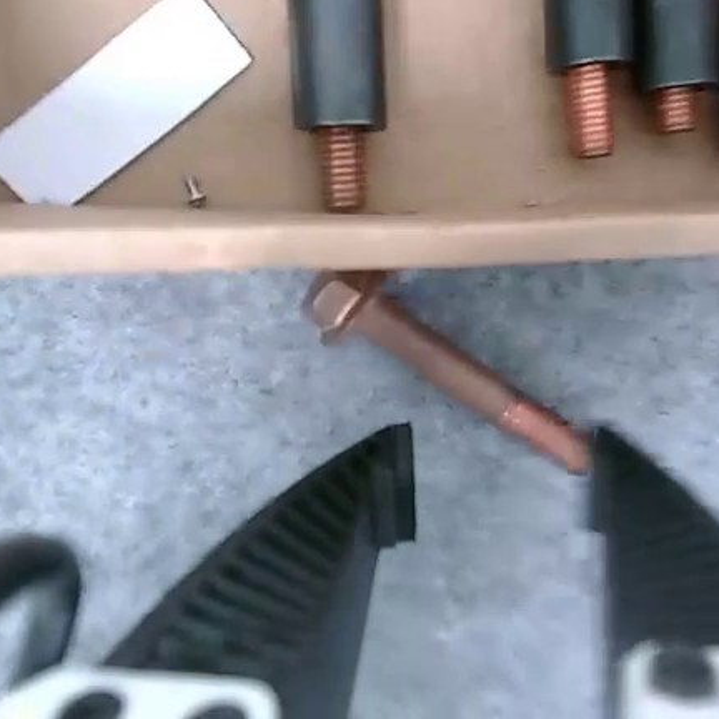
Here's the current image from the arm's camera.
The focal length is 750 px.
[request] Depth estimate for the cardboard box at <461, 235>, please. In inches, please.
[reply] Approximately 4 in.
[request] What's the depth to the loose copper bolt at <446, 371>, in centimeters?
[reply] Approximately 16 cm.
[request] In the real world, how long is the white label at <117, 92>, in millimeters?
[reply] Approximately 51 mm.
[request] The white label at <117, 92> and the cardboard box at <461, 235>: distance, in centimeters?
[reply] Approximately 9 cm.
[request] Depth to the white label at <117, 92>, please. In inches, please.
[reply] Approximately 6 in.
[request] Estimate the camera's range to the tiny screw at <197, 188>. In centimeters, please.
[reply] Approximately 15 cm.
